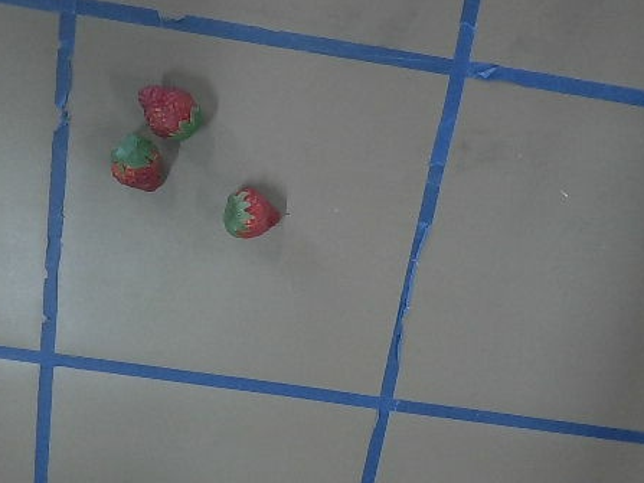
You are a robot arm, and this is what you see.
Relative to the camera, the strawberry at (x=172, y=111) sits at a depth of 39.5 cm.
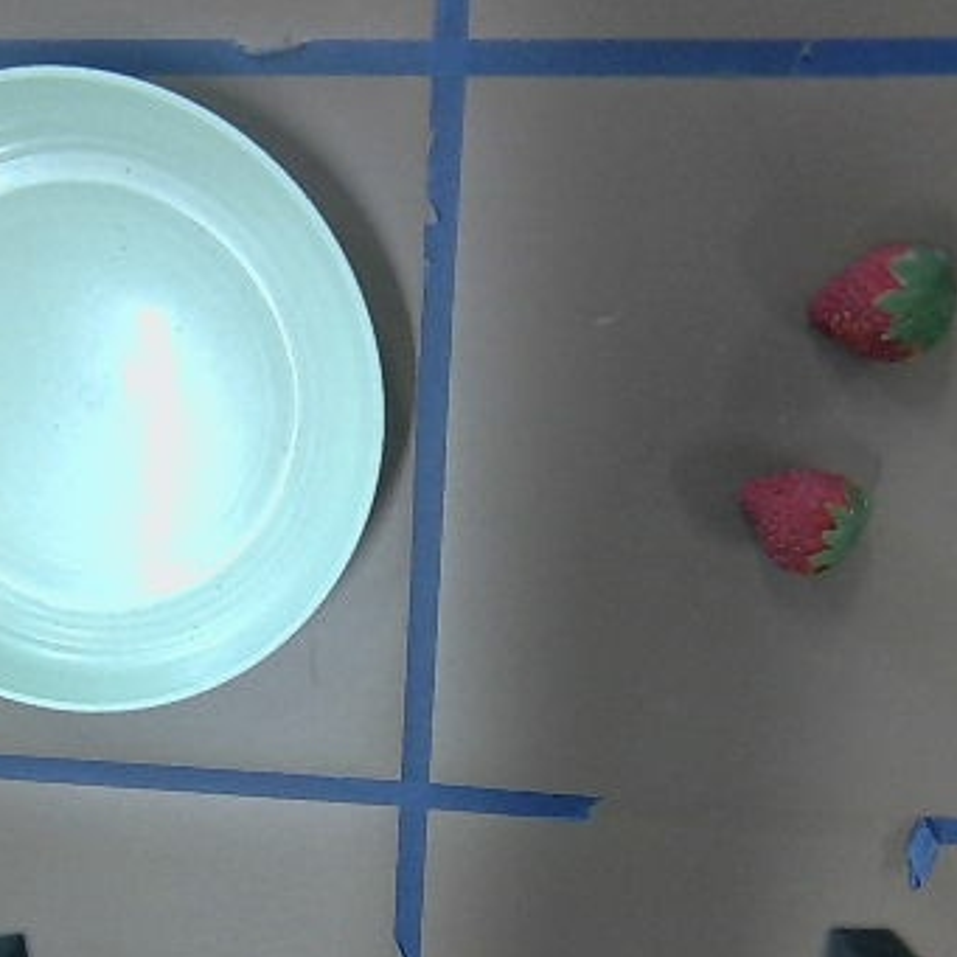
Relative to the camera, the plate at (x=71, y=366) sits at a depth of 41.5 cm.
